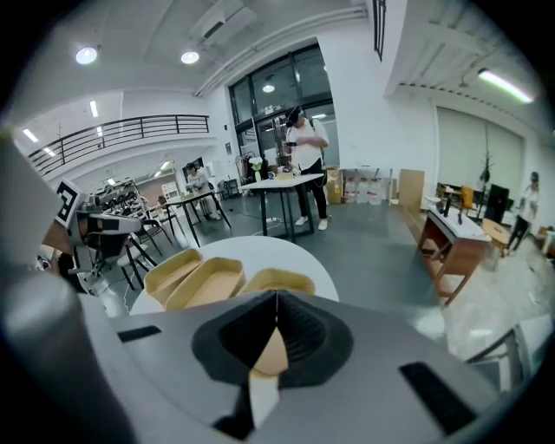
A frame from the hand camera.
1. So is the spot at pixel 387,243 further from the camera than 0.7 m, would you say? (Y/N)
Y
2. What is the true 3D distance from the spot at pixel 269,219 to the spot at pixel 270,220? Tell me briefly.
Roughly 0.05 m in a straight line.
3. Which object, the spot at pixel 296,212 or the spot at pixel 196,300, has more distance to the camera? Answer in a sentence.
My answer is the spot at pixel 296,212.
4. The spot at pixel 270,220 — depth? Tell me briefly.
Around 2.24 m.
5. Say the depth of the spot at pixel 269,219. Tell me briefly.
Depth: 2.27 m.
6. Range to the spot at pixel 250,227? Answer in a sentence.
I'd say 2.18 m.
7. Estimate depth: the spot at pixel 384,192. Tell me briefly.
Looks like 2.31 m.
8. Distance between the spot at pixel 196,300 and the spot at pixel 250,227 please
Tell me briefly.
1.97 m or so.
